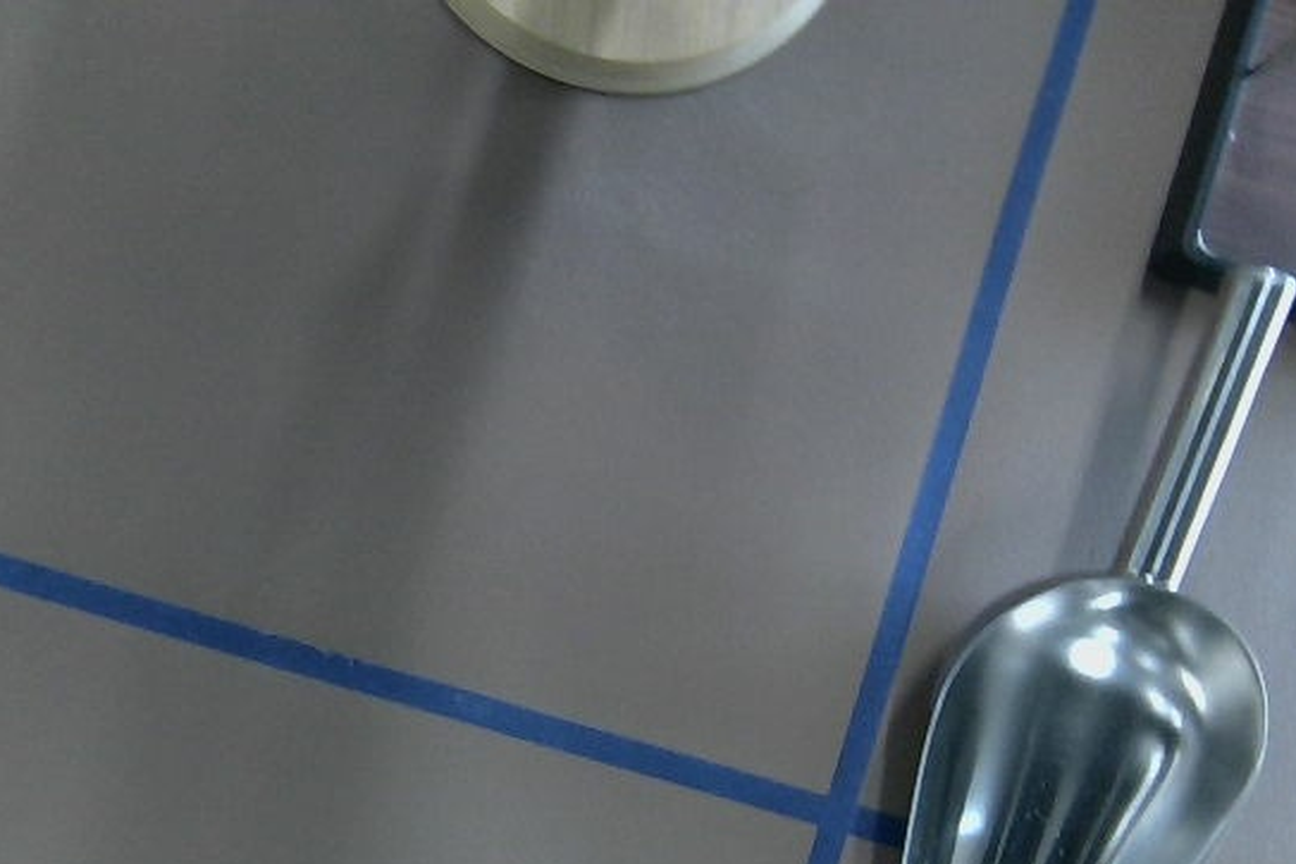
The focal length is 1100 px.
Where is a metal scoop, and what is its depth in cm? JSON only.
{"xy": [1096, 729], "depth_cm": 33.0}
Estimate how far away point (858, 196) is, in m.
0.36
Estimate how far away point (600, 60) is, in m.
0.34
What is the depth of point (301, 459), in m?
0.34
